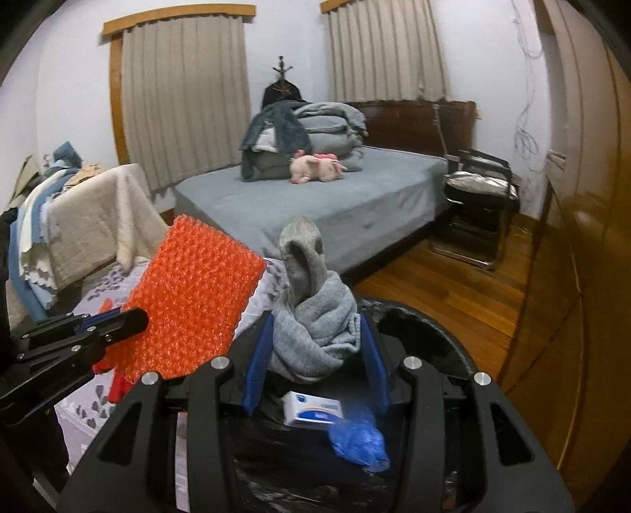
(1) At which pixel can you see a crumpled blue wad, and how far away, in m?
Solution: (359, 441), 0.280 meters
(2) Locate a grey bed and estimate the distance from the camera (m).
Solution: (355, 197), 1.059 meters
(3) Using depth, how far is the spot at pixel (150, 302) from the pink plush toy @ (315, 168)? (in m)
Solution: 1.238 meters
